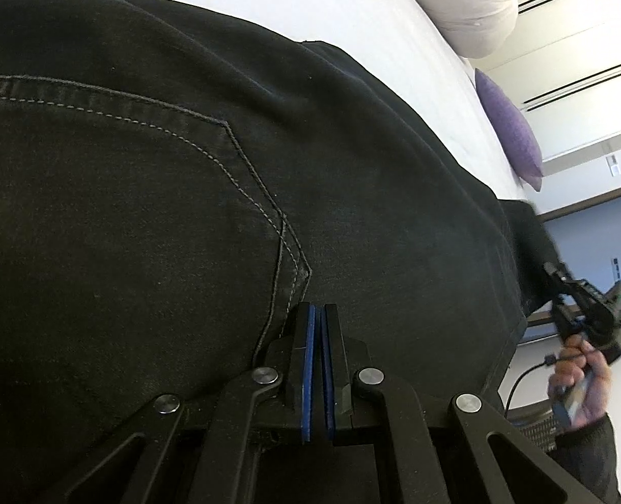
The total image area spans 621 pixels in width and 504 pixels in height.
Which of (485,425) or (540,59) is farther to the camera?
(540,59)

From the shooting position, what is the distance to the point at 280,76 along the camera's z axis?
14.1 cm

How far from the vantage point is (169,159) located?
0.331 ft

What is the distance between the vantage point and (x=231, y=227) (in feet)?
0.375

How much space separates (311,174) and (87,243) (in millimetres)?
102

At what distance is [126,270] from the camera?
84mm

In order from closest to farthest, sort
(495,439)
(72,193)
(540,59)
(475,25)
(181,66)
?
(495,439)
(72,193)
(181,66)
(475,25)
(540,59)

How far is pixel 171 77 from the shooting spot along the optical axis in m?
0.100

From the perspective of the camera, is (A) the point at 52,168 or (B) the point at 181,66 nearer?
(A) the point at 52,168

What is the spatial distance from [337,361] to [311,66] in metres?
0.145

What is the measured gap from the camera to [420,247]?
19.9 centimetres

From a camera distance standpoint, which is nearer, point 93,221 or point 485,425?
point 485,425

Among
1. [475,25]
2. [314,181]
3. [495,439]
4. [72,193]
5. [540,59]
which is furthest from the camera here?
[540,59]

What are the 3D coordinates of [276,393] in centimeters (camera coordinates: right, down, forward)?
(-0.9, 3.6, 7.5)

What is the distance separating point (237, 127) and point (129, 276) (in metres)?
0.074

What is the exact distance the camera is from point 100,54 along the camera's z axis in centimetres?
7.9

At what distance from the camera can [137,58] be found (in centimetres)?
8.9

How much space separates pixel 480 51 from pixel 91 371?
1.502 m

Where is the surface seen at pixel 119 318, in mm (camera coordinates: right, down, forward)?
(-56, 20, 80)

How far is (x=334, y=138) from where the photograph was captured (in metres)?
0.160

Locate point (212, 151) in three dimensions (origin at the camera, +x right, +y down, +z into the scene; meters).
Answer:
(-0.038, -0.039, 0.114)

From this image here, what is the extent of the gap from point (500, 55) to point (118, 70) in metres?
2.988

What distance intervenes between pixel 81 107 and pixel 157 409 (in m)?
0.096
